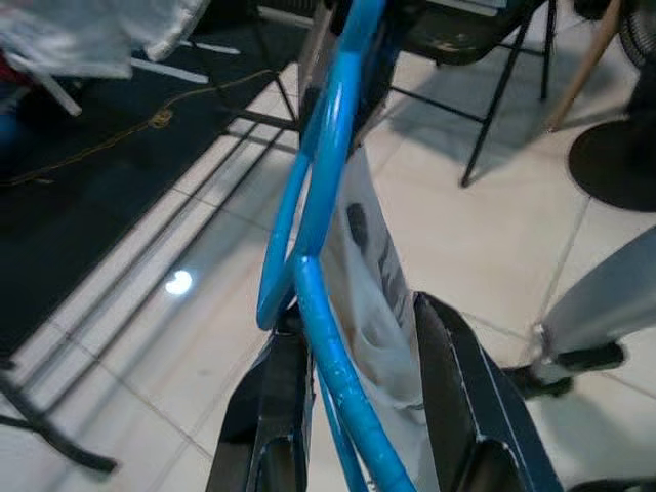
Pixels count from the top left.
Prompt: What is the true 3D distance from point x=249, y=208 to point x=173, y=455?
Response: It comes to 62.5 centimeters.

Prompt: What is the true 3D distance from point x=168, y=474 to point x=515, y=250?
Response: It comes to 86.8 centimeters.

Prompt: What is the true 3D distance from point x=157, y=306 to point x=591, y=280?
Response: It comes to 94.0 centimeters.

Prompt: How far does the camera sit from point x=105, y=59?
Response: Roughly 75.8 centimeters.

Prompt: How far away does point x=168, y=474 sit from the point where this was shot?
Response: Estimated at 82.6 centimeters.

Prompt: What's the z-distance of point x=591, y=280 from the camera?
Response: It's about 46.0 centimeters away.

